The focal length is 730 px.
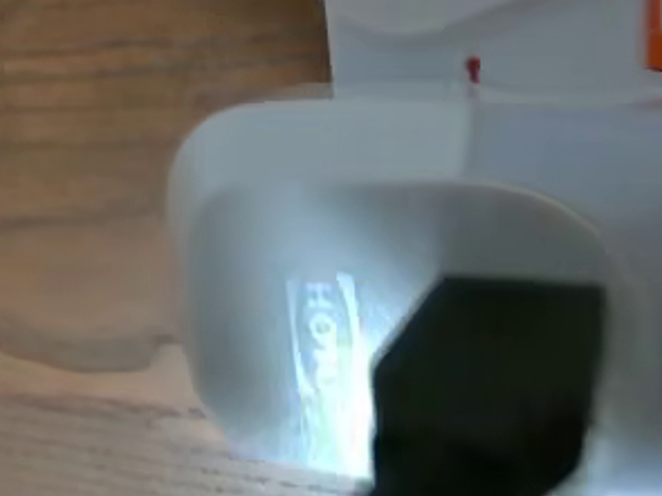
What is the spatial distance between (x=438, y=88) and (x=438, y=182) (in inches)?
1.21

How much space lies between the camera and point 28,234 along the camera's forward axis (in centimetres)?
16.9

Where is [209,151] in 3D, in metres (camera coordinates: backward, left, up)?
(-0.086, 0.014, 0.012)

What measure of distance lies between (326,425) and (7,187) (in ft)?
0.371

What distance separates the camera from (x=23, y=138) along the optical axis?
0.524 ft

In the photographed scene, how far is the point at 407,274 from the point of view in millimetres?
78

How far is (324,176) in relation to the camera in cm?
7.9

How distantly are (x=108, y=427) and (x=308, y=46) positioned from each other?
109 mm

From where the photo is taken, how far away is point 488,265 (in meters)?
0.075

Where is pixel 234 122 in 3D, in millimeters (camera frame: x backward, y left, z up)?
(-86, 12, 15)

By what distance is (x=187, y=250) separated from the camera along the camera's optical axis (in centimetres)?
8.9

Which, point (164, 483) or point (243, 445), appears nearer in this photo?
point (243, 445)

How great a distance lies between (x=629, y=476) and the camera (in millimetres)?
79

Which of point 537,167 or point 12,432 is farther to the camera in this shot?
point 12,432

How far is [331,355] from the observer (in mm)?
86

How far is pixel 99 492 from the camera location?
0.191 metres

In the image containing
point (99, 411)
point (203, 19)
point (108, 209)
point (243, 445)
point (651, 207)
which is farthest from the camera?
point (99, 411)

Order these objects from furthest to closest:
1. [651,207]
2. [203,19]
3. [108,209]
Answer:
[108,209] > [203,19] > [651,207]

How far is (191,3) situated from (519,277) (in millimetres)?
92

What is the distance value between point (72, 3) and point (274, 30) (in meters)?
0.045

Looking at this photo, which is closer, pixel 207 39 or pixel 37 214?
pixel 207 39

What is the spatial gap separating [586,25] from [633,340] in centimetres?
4.1

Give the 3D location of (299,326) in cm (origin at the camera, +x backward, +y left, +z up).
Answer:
(-8.6, 0.4, -0.9)
